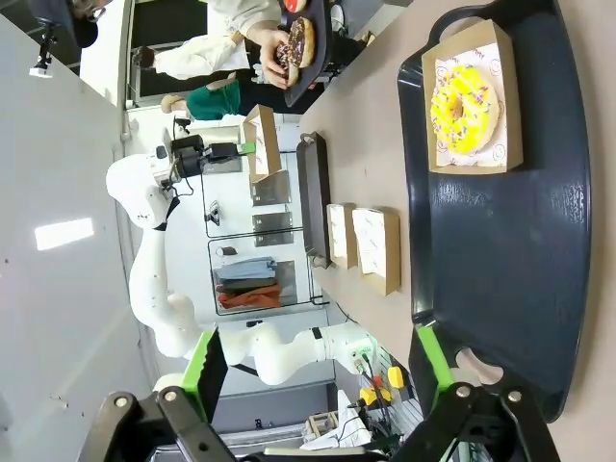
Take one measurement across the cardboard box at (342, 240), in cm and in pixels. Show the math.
Actual span ≈ 15.5 cm
Edge pixels: (340, 204), (344, 268)
Span in the image = √((344 − 340)² + (268 − 204)²) = 64 px
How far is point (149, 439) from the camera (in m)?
0.086
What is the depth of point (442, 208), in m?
0.427
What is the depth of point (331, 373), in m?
4.963
